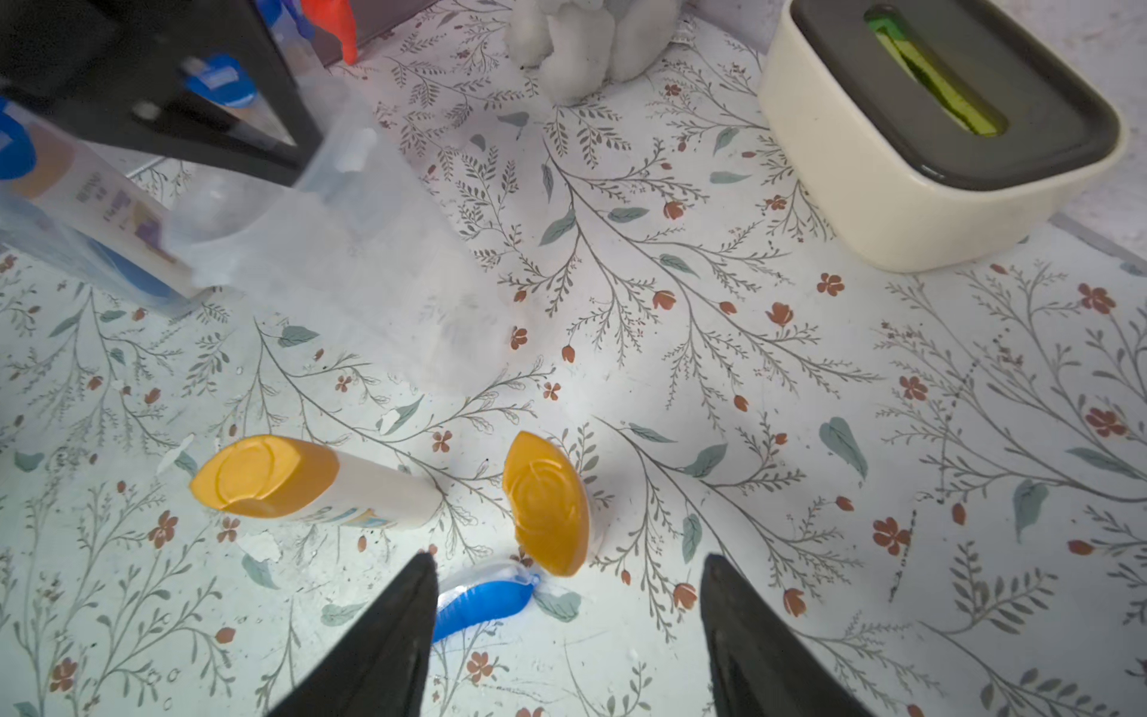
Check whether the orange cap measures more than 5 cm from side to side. no
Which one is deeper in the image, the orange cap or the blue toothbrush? the blue toothbrush
